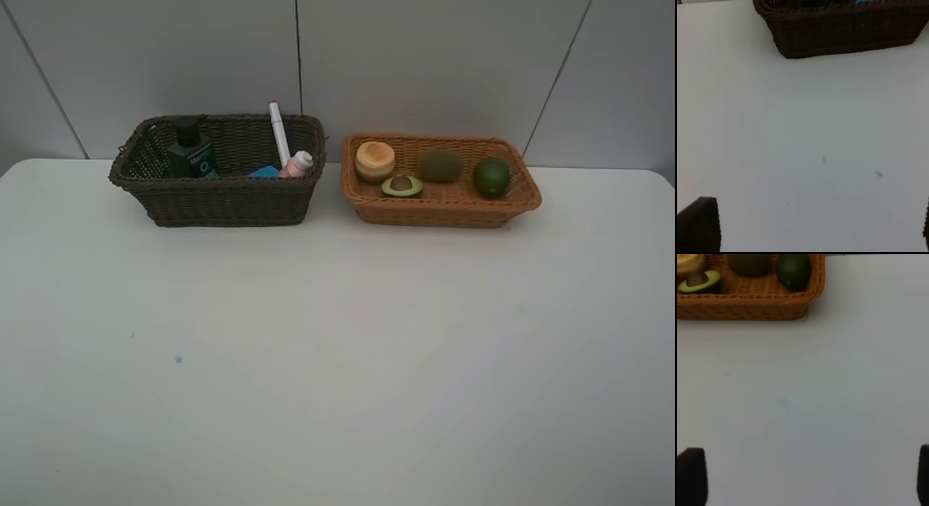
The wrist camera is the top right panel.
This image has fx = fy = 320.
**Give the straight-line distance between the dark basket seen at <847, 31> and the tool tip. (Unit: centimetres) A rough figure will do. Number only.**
43

